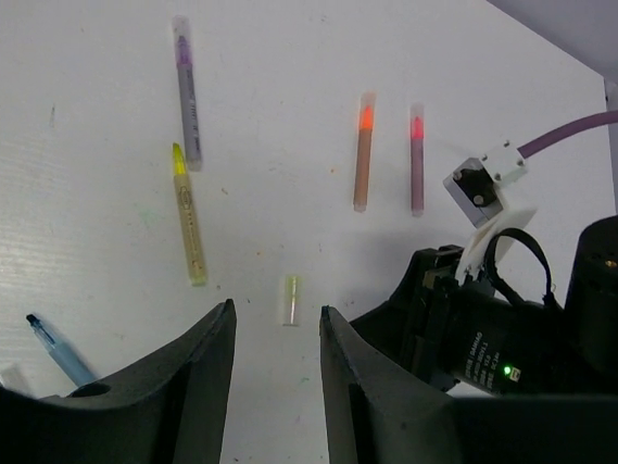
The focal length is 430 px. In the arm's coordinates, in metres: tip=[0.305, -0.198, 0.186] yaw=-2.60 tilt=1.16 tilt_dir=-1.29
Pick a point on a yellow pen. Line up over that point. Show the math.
Yellow pen: at (181, 179)
Going straight down, the gripper lands at: (160, 331)
Error right in the picture ≈ 0.004 m
Error up in the picture ≈ 0.110 m
Picture right, in the arm's axes = (cos(yaw), sin(yaw)) = (cos(-2.60), sin(-2.60)) = (-0.857, -0.516)
Picture up, in the arm's axes = (-sin(yaw), cos(yaw)) = (0.516, -0.857)
Move = error right × picture right + error up × picture up = 0.004 × (-0.857, -0.516) + 0.110 × (0.516, -0.857) = (0.053, -0.096) m
Target = tip + move = (0.305, -0.198) + (0.053, -0.096) = (0.358, -0.294) m
Length of the move = √(0.053² + (-0.096)²) = 0.110 m
Lined up to begin with (within 0.02 m)? 0.110 ≥ 0.02, so no
